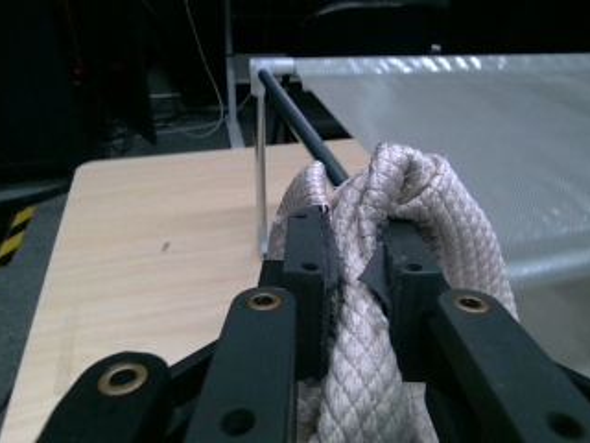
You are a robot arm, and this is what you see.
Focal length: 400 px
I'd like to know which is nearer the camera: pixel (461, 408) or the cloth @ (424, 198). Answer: Pixel (461, 408)
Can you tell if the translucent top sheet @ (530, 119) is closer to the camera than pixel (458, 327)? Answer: No
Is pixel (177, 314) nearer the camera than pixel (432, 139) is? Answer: No
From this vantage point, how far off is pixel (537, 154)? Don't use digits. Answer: Nine inches
